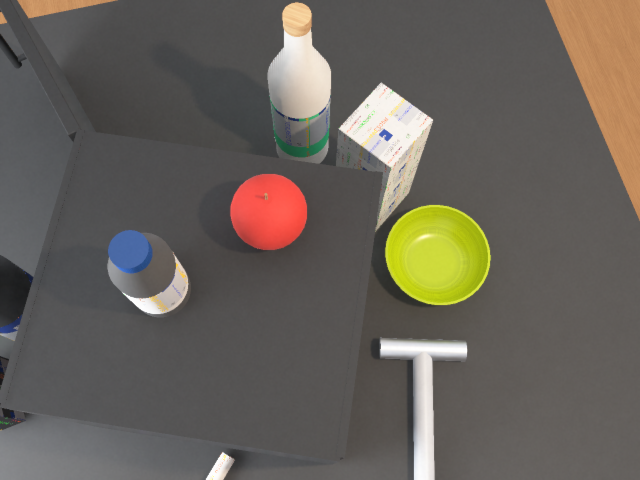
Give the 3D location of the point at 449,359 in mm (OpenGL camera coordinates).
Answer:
(166, -153, -880)

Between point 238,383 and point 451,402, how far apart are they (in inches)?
14.99

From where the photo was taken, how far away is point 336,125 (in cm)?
100.6

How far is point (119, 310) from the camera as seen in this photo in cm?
61.6

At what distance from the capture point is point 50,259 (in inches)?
24.85

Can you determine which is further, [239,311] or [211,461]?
[211,461]

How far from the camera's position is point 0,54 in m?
1.040

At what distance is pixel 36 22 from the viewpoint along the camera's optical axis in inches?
41.68

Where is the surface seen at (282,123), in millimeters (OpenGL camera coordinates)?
(-47, 147, -868)

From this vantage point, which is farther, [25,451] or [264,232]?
[25,451]

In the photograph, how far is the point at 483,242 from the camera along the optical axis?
0.914 meters

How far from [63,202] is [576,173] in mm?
698

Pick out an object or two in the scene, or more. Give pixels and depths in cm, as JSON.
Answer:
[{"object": "bottle", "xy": [300, 91], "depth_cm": 79.4}]

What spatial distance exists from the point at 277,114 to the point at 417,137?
7.54 inches

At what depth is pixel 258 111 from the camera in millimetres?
1012

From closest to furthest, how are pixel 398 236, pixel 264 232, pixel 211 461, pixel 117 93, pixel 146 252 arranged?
pixel 146 252
pixel 264 232
pixel 211 461
pixel 398 236
pixel 117 93

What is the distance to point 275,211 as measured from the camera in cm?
58.2

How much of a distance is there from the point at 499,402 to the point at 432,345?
0.114 m
